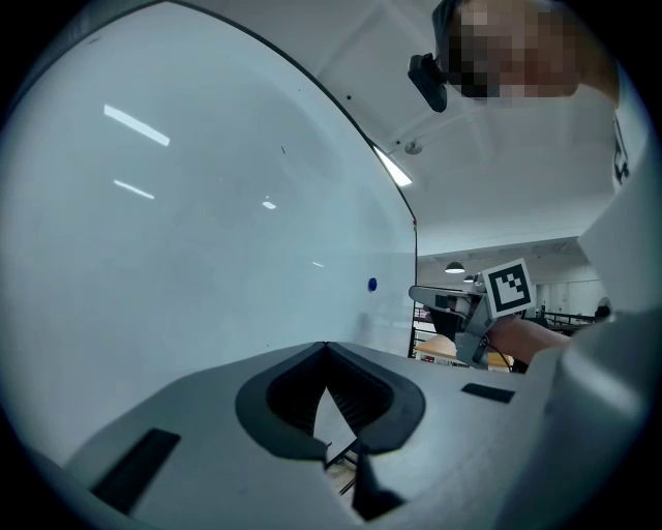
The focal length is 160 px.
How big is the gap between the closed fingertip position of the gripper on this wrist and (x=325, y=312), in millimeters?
123

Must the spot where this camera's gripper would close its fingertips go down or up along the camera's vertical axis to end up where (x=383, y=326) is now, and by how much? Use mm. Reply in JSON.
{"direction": "down", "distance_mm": 114}

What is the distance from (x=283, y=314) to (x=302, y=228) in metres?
0.112

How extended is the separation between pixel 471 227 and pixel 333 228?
344.1 centimetres

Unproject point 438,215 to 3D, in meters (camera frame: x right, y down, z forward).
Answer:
(2.134, -0.981, 2.679)

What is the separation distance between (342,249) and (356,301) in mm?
105

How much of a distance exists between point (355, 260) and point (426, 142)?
2340 millimetres

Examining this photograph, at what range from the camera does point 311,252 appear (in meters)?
0.215

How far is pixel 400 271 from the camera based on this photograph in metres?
0.511

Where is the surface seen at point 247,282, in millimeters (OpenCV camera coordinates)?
(-84, 17, 147)

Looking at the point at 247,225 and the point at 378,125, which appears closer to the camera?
the point at 247,225

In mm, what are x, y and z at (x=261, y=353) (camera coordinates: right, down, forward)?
(-77, 98, 151)

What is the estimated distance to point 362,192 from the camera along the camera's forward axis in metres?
0.329

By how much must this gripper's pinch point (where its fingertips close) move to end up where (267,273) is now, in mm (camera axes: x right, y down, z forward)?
(-78, -44, 54)

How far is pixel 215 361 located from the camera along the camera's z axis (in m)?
0.115

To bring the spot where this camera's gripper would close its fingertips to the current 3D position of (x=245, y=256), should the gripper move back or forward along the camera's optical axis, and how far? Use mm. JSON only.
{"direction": "forward", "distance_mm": 36}

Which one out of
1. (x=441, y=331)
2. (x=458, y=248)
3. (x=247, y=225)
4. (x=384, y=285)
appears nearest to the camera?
(x=247, y=225)

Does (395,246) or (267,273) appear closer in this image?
(267,273)

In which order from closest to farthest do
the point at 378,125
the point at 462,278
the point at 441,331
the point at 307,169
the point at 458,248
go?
1. the point at 307,169
2. the point at 441,331
3. the point at 378,125
4. the point at 458,248
5. the point at 462,278

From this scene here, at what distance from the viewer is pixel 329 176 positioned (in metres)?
0.247

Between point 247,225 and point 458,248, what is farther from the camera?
point 458,248

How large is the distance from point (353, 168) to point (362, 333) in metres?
0.357

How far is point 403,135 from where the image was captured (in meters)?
1.677

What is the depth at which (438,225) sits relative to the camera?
273.6cm

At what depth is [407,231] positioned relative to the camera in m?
0.601

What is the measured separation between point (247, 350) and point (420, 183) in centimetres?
307.0

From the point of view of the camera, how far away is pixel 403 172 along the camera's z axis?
5.252 ft
